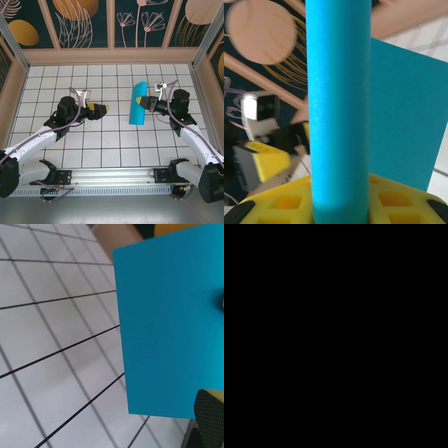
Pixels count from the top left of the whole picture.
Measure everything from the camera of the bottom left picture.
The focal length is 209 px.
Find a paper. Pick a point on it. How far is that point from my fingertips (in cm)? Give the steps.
Where the fingertips would meet: at (94, 398), depth ≈ 9.4 cm
Paper: at (177, 321), depth ≈ 20.9 cm
Ahead = object depth − fingertip depth = 20.9 − 9.4 = 11.5 cm
Right of the fingertips ≈ 8.5 cm
Down from the fingertips ≈ -3.5 cm
Total distance = √(ahead² + right² + down²) = √(11.5² + 8.5² + (-3.5)²) = 14.7 cm
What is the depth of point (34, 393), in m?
0.29
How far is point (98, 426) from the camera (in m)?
0.34
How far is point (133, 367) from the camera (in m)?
0.24
